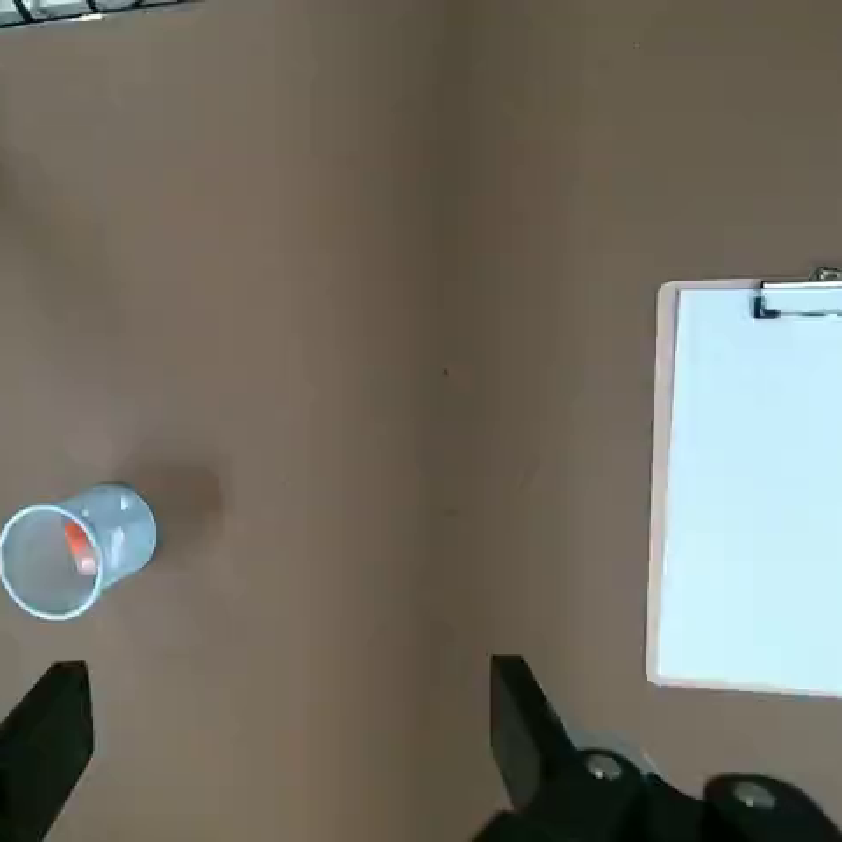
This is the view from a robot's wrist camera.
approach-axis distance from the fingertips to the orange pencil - 38.8 cm
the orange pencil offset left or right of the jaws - 20.0 cm left
